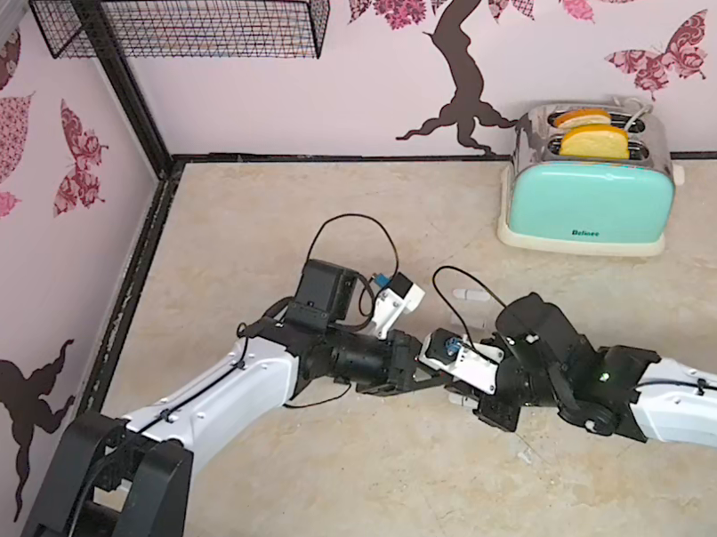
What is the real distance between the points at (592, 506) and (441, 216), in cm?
52.4
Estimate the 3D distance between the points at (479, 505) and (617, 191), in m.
0.496
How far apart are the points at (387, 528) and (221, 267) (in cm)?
50.9
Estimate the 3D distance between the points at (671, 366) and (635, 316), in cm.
43.0
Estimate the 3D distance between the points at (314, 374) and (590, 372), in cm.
28.3
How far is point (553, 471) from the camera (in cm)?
86.5
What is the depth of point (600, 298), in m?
1.037
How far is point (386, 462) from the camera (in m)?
0.875
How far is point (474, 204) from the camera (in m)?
1.169
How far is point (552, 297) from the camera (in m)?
1.040
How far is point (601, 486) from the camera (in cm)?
85.2
